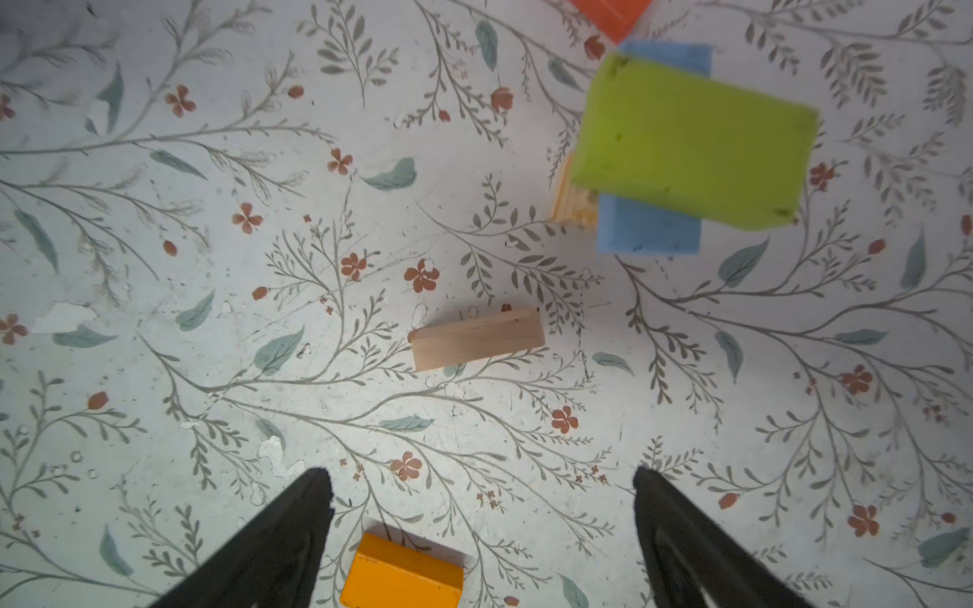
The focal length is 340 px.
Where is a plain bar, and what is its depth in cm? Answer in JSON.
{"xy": [477, 338], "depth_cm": 15.0}
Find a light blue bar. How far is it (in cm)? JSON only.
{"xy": [649, 231], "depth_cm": 10.4}
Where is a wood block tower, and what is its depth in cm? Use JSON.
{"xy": [695, 143], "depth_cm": 8.9}
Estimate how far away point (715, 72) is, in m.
0.176
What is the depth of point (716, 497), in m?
0.188
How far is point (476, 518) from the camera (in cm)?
18.6
